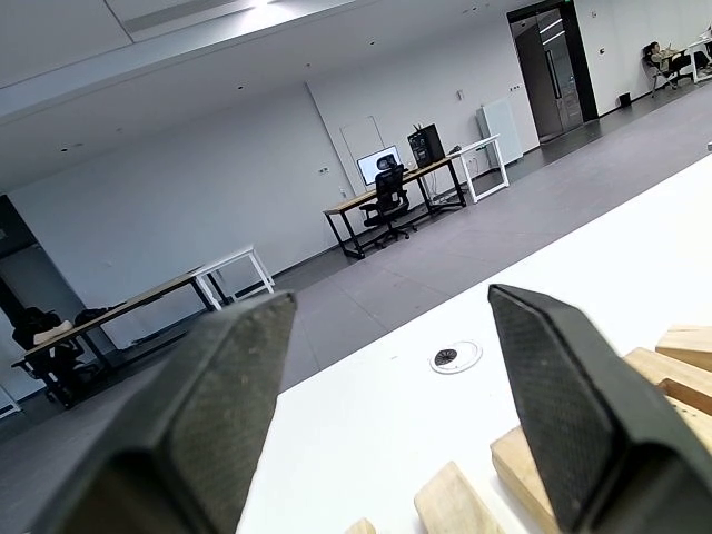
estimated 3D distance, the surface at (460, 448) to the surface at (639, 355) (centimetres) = 14.7
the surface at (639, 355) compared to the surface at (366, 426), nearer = surface at (639, 355)
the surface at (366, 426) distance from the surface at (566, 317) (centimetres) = 30.1
